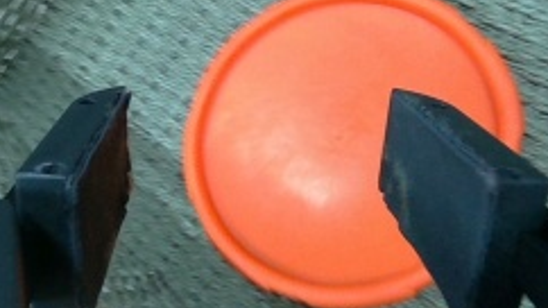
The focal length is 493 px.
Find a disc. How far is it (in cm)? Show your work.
Pixel: (349, 143)
Endpoints: (250, 277), (438, 0)
Size in pixels = sqrt((438 - 250)^2 + (277 - 0)^2) = 335 px
Physical size: about 14.6 cm
Depth = focal length * physical size / size in pixels = 493 * 14.6 / 335 = 21.5 cm
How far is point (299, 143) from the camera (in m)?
0.232
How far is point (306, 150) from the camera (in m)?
0.229
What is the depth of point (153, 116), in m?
0.291
